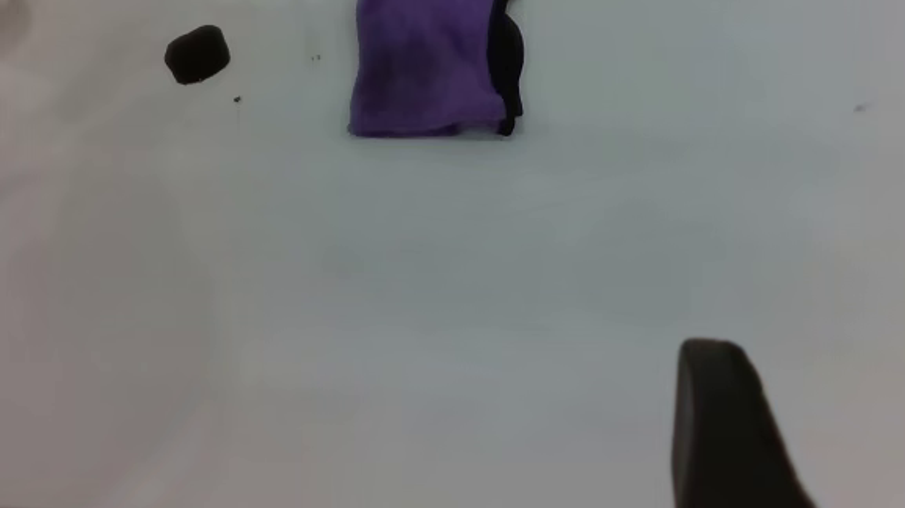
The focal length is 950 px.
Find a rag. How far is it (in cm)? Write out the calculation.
Position in the image: (427, 57)
Edge pixels: (358, 46), (523, 46)
Size in the image = 523 - 358 = 165 px
True size ≈ 10.3 cm
Depth = focal length * true size / size in the image = 950 * 10.3 / 165 = 59.3 cm
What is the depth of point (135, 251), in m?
0.530
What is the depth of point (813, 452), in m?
0.466
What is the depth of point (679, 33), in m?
0.605
